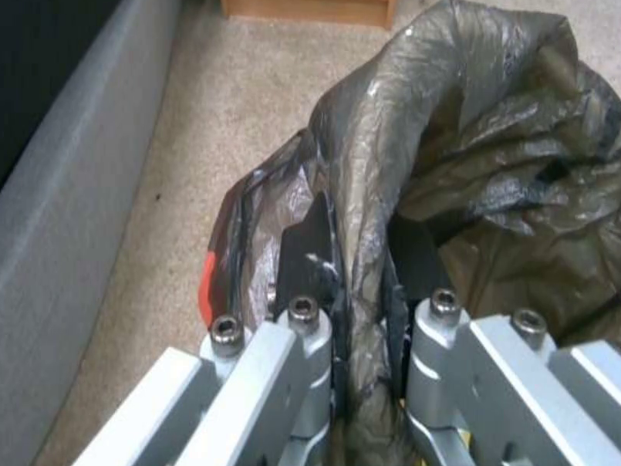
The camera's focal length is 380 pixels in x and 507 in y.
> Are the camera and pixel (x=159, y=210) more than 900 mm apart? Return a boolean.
False
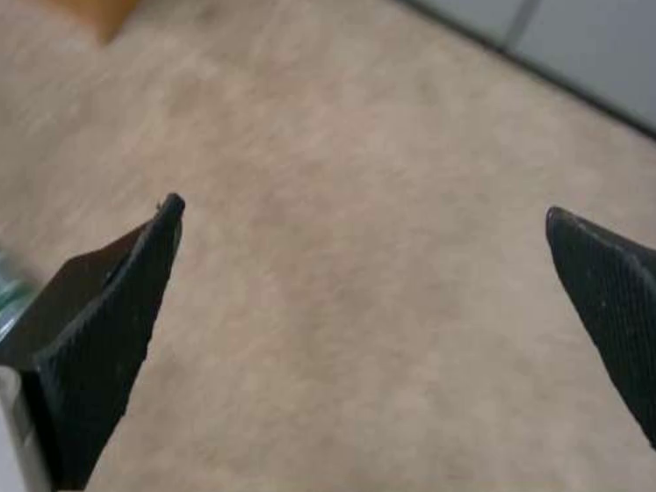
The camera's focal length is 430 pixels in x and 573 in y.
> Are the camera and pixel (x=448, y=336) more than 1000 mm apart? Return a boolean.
False
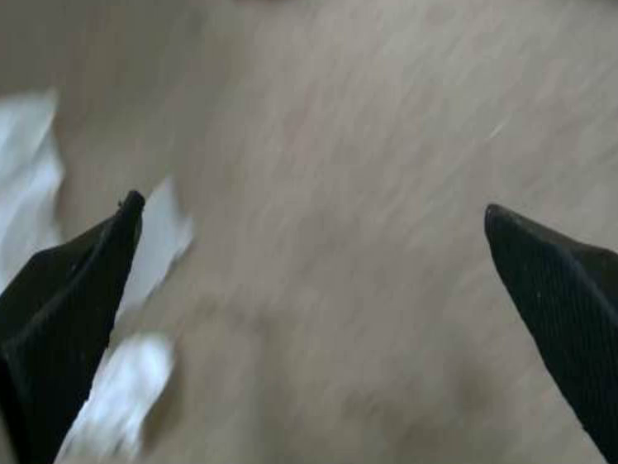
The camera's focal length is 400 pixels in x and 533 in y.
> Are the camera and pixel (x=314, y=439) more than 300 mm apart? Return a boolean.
False
